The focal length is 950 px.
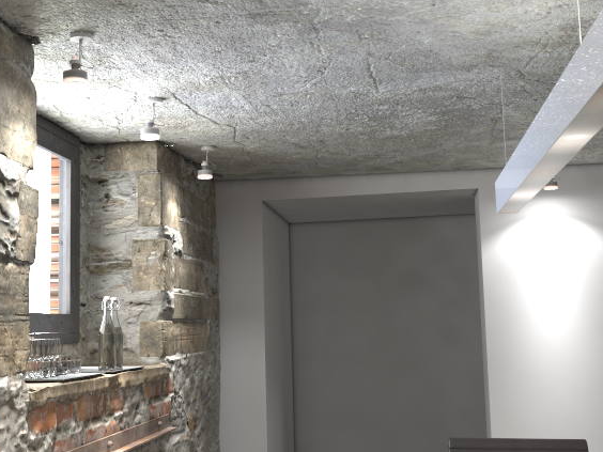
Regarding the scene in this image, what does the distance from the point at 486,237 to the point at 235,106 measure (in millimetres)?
2308

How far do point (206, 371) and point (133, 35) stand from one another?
9.38ft

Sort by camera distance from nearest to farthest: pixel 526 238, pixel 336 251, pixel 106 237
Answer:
pixel 106 237 < pixel 526 238 < pixel 336 251

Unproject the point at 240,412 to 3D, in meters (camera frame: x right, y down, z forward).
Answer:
(-0.37, 1.13, 5.74)

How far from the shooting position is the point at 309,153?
199 inches

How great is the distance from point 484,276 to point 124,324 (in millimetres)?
2254

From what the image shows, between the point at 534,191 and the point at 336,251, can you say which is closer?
the point at 534,191

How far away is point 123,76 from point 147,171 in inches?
47.1

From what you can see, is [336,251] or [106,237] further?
[336,251]

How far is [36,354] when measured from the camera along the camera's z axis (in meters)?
3.11

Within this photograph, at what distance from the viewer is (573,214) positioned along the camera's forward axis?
18.6 ft

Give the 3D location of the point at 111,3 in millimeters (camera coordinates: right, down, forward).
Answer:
(-532, -625, 2612)

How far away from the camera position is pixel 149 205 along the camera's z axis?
4506 mm

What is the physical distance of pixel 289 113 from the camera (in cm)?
409

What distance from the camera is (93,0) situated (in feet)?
8.46

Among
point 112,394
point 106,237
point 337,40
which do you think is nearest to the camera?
point 337,40

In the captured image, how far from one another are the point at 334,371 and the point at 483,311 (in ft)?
5.49

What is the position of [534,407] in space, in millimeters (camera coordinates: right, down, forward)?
(1310, 1029, 5568)

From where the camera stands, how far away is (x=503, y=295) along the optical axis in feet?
18.5

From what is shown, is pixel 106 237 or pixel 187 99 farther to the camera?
pixel 106 237

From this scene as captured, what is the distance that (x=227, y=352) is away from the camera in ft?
19.0

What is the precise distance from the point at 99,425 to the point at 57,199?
1.19 metres

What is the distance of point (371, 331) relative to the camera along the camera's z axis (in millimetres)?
7061
